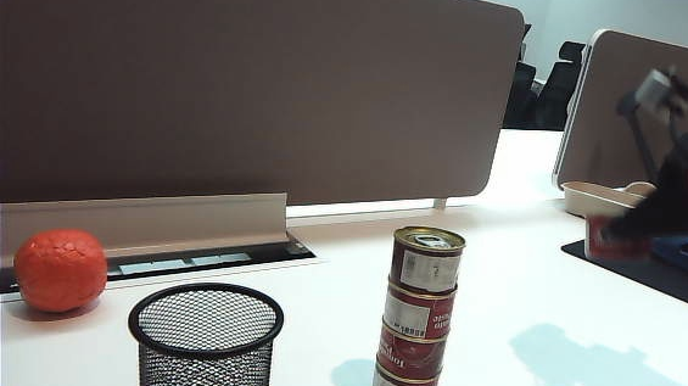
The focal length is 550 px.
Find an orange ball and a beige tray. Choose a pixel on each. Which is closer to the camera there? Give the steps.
Orange ball: pixel (60, 267), depth ≈ 46.1 cm
Beige tray: pixel (603, 194), depth ≈ 111.5 cm
Comparison: 46.1 < 111.5
Closer to the camera: orange ball
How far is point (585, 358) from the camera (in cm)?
56.2
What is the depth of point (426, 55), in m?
0.823
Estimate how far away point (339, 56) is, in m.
0.742
